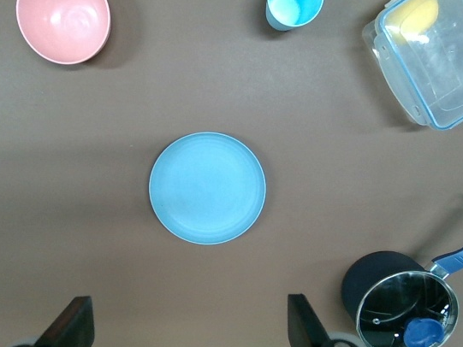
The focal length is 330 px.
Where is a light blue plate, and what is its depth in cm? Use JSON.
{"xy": [206, 185], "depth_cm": 58.5}
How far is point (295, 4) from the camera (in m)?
0.517
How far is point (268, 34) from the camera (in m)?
0.535
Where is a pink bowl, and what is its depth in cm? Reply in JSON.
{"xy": [62, 8], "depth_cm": 51.5}
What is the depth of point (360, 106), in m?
0.559
